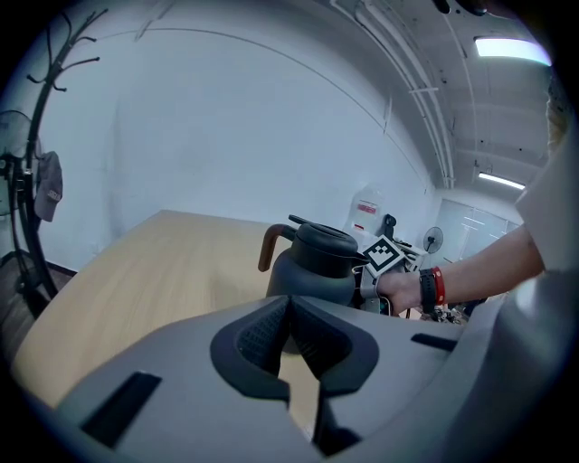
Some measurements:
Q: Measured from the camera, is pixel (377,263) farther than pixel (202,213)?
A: Nope.
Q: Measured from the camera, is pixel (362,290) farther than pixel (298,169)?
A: Nope.
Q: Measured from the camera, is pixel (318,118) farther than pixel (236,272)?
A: Yep.
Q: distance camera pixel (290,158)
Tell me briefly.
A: 40.1 in from the camera.
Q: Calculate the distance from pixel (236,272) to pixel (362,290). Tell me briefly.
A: Roughly 14.0 in in a straight line.
